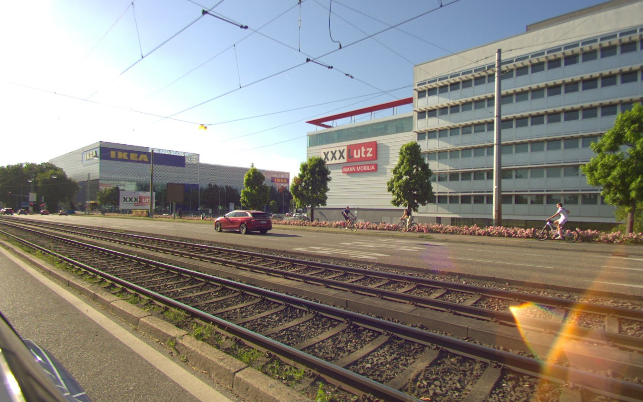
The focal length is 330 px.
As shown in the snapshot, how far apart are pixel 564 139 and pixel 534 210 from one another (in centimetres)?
936

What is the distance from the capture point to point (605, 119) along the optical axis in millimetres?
39355

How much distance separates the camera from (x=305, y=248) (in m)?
14.5

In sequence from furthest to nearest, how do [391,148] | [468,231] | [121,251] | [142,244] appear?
[391,148] → [468,231] → [142,244] → [121,251]

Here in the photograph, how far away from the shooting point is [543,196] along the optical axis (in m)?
43.4

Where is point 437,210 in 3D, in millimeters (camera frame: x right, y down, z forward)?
(19150, 1569, 52972)

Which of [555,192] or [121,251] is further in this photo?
[555,192]

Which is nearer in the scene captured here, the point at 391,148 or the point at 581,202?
the point at 581,202

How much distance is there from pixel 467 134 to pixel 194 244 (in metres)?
46.0

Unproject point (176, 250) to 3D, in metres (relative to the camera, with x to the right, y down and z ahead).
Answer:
(-5.88, 2.06, 14.07)

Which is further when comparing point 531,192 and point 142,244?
point 531,192

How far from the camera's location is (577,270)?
362 inches

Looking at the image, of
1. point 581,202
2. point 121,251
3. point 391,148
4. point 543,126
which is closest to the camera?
point 121,251

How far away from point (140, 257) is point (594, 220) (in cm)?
4845

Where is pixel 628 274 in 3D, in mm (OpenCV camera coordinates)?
(8218, 1919, 8790)

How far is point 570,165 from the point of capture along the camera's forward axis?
134ft

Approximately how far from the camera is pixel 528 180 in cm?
4461

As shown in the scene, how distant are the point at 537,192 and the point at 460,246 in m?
36.0

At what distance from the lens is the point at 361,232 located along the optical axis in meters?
24.3

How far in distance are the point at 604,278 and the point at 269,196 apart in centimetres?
3868

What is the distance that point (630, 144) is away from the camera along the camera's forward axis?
1681 cm

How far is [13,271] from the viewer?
25.6ft

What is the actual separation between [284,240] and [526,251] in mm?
11599
